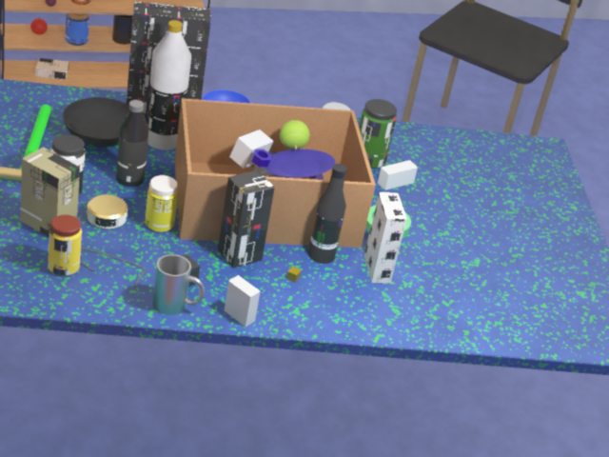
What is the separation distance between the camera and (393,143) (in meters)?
3.086

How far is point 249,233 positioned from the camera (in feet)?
8.356

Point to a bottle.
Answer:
(132, 147)

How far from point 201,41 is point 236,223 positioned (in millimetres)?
560

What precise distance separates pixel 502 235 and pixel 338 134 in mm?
449

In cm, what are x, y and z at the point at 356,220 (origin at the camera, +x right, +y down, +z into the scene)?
(11.3, -1.8, 266.4)

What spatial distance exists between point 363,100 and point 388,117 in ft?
6.322

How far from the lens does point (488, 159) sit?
3.096m

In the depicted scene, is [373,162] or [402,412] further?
[402,412]

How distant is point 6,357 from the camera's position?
11.051 ft

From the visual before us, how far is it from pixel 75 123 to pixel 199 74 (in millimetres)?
315

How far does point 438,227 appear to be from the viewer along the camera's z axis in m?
2.823

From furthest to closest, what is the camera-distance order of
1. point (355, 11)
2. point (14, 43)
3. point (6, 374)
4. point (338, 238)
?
1. point (355, 11)
2. point (14, 43)
3. point (6, 374)
4. point (338, 238)

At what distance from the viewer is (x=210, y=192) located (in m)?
2.571

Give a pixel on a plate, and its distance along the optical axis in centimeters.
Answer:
(300, 163), 274.2 centimeters

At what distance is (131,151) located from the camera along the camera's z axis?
8.866ft

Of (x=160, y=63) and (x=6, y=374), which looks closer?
(x=160, y=63)

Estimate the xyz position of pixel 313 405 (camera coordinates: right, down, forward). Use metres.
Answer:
(0.025, 0.491, 3.407)

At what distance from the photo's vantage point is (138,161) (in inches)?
107.20
